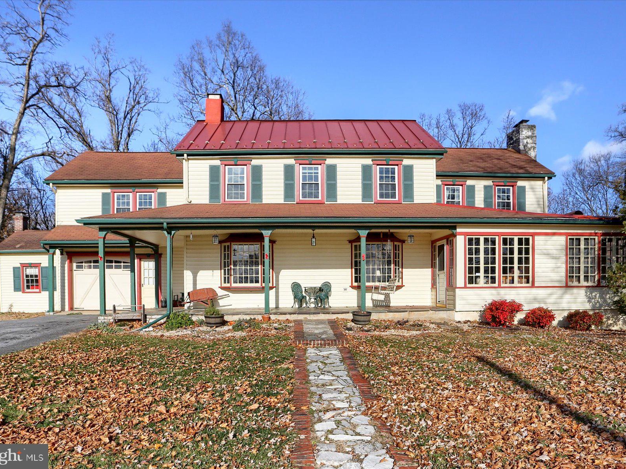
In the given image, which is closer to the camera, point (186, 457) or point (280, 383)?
point (186, 457)

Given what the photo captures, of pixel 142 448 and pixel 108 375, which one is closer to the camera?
pixel 142 448

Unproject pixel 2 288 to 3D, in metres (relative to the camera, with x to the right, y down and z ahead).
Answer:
(-13.01, 2.28, 17.37)

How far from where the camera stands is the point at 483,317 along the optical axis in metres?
12.2

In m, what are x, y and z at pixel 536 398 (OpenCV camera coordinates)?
(3.13, 2.29, 5.56)

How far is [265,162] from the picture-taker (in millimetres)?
14322

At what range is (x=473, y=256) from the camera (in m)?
12.3

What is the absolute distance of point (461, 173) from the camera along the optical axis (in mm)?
16445

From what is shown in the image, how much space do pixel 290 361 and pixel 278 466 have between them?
362 centimetres

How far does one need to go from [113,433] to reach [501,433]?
4.49 metres

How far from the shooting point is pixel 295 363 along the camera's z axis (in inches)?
294

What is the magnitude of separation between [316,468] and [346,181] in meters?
11.2

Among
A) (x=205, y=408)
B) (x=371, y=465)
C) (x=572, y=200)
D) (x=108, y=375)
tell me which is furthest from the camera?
(x=572, y=200)

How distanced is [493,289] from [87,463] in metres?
11.4

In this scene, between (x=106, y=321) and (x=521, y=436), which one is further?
(x=106, y=321)

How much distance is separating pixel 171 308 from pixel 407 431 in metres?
9.48

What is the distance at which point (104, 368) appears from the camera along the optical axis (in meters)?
7.43

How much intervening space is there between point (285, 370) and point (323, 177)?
8491mm

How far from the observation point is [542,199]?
16.7 m

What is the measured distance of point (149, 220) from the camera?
1196 cm

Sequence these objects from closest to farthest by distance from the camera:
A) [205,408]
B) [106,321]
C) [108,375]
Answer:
[205,408]
[108,375]
[106,321]

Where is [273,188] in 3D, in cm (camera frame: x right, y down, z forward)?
(-138, -162, 1431)

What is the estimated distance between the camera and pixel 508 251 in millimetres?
12422
